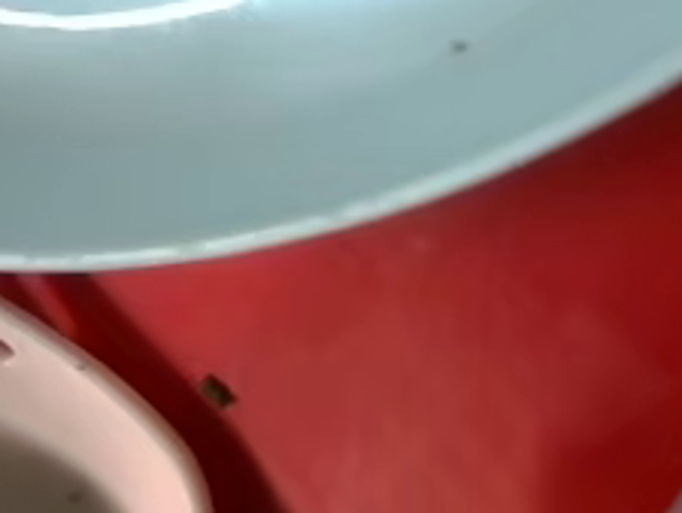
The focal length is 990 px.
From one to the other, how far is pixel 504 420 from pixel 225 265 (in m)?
0.031

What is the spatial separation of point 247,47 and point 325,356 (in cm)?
3.1

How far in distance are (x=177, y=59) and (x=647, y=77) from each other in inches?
1.71

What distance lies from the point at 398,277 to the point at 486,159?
0.088 ft

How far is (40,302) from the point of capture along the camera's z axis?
0.109 metres

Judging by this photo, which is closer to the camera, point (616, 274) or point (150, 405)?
point (616, 274)

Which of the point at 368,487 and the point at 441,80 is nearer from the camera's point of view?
the point at 441,80

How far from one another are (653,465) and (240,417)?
43 millimetres

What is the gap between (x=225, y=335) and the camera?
104 mm

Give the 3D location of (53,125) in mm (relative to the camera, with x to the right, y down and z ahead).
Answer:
(-24, -11, 94)

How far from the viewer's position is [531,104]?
70 millimetres

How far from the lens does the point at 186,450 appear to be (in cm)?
10.5

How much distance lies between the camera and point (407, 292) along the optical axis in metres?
0.095

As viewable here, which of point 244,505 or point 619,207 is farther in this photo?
point 244,505

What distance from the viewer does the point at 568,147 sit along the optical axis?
3.37 inches

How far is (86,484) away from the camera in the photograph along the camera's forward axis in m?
0.109

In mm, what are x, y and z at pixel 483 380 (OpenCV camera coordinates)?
(14, 12, 96)

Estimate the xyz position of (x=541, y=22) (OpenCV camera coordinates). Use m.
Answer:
(0.015, -0.017, 0.073)

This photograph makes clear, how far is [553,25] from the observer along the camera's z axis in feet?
0.236

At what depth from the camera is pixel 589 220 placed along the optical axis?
8.7 cm

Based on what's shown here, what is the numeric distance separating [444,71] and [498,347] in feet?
0.095
